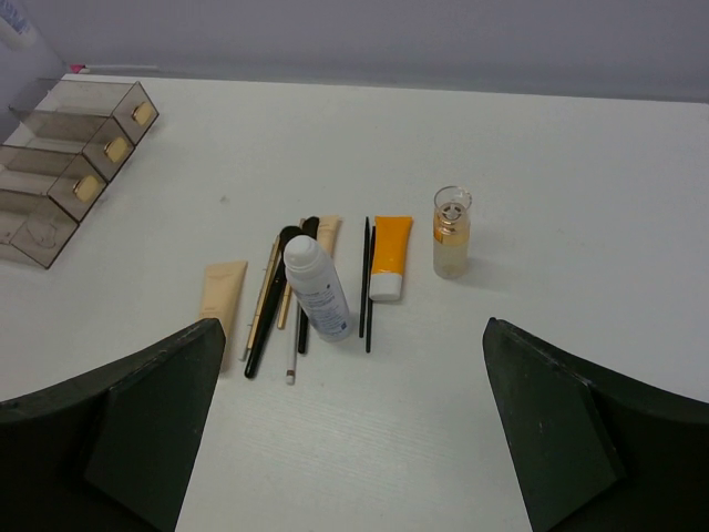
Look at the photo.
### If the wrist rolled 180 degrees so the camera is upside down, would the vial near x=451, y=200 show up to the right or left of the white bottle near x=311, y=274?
Left.

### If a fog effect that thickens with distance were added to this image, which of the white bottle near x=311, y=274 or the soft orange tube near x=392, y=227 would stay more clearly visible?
The white bottle.

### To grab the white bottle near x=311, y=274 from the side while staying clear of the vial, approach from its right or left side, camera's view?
Left.

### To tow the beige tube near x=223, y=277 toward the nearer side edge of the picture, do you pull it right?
No.

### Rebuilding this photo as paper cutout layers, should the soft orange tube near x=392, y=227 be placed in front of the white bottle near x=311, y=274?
No.

